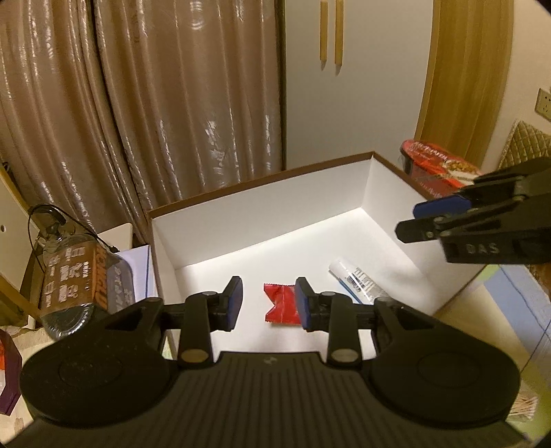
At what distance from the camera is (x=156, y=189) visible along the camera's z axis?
4.009 feet

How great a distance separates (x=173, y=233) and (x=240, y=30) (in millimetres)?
996

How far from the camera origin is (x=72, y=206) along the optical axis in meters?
1.02

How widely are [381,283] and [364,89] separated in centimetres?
54.6

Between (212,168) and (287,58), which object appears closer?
(287,58)

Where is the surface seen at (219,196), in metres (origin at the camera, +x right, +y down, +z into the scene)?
(-0.060, -0.027, 0.299)

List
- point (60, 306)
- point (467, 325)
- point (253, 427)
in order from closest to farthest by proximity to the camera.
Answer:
point (253, 427)
point (60, 306)
point (467, 325)

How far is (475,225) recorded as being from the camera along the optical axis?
111 mm

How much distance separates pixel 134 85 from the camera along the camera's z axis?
89.1cm

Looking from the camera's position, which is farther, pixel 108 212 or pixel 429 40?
pixel 108 212

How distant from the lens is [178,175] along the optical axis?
122.4cm

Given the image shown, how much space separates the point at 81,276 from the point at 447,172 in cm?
56.6

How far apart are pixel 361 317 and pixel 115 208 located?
4.593 ft

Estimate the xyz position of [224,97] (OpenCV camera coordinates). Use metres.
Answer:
(-0.209, -0.550, 1.054)

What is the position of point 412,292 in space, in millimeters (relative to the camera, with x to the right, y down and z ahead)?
(196, 100, 307)

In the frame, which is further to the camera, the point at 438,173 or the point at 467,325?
the point at 438,173

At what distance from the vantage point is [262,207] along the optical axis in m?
0.34

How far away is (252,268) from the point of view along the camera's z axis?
0.35 metres

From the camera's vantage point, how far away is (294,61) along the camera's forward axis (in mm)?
911

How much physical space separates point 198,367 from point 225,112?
3.907ft

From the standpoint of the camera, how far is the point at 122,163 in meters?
1.02

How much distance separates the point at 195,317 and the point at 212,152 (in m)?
1.24

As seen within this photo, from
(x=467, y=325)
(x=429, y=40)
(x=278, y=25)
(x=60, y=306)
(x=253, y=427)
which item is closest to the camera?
(x=253, y=427)
